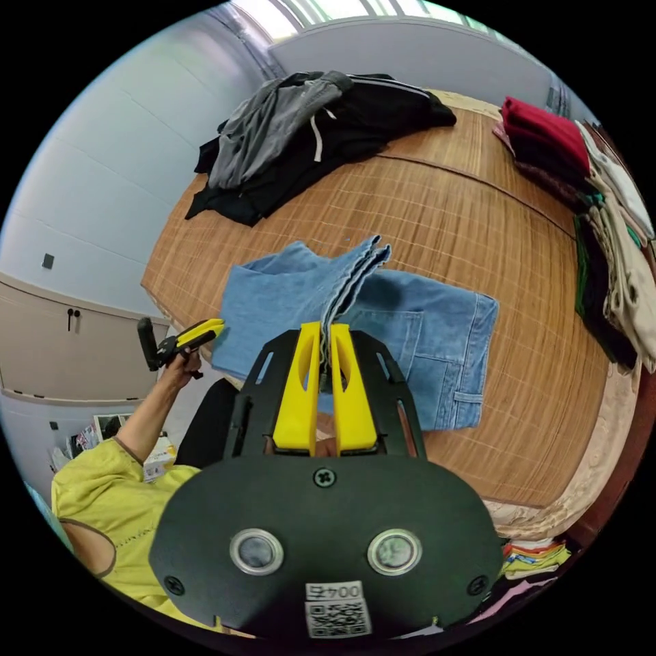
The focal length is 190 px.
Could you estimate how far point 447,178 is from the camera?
0.31 m

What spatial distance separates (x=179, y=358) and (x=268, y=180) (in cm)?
51.5

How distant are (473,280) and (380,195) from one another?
27.2 centimetres

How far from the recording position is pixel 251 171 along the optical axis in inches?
15.98

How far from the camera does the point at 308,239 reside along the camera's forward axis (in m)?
0.40

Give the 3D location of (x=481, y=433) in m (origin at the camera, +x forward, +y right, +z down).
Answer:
(0.236, 0.258, 0.170)

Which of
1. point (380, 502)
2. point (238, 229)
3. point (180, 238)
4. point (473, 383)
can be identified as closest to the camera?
point (380, 502)

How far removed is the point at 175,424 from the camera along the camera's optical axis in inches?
58.46

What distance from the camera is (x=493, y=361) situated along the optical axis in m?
0.25

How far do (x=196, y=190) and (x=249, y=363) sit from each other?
0.97m

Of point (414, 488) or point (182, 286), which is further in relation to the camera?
point (182, 286)

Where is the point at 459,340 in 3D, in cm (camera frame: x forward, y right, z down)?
(25.6, 20.2, 1.1)

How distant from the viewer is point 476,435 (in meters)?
0.24

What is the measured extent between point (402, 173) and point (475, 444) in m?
0.59

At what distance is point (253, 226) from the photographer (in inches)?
18.49

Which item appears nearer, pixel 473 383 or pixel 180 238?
pixel 473 383

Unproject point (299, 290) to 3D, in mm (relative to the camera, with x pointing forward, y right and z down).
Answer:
(363, -59, -84)

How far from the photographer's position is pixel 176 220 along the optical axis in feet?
2.21

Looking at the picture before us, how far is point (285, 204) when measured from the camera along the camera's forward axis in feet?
1.47

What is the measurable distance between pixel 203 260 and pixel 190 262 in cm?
9.3

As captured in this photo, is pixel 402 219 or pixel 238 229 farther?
pixel 238 229

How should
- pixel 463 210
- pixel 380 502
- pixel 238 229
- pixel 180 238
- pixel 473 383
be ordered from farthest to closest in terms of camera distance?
pixel 180 238 > pixel 238 229 > pixel 463 210 > pixel 473 383 > pixel 380 502

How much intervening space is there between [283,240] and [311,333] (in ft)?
1.32
